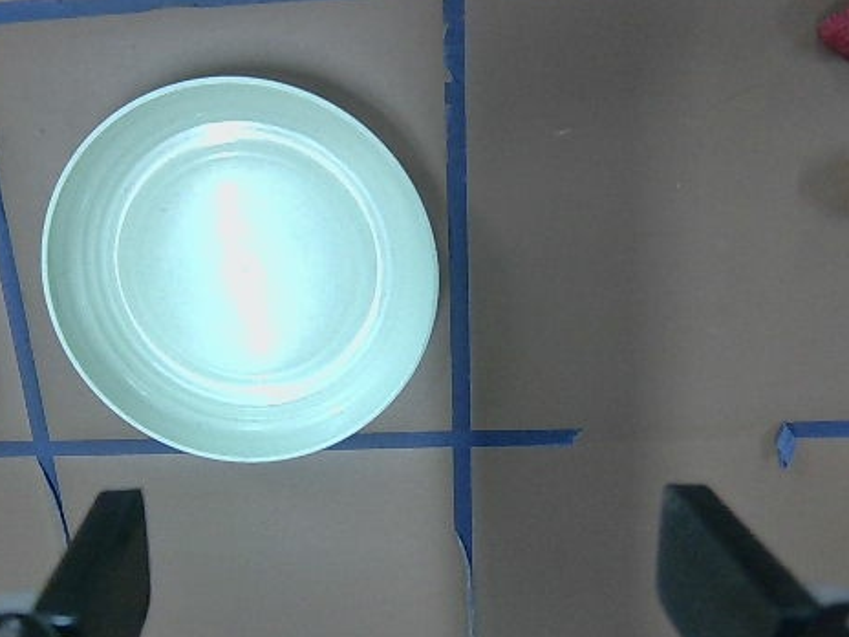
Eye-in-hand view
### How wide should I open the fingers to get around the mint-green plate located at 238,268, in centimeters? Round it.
Somewhere near 20 centimeters.

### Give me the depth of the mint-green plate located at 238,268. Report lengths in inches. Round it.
Estimated at 17 inches.

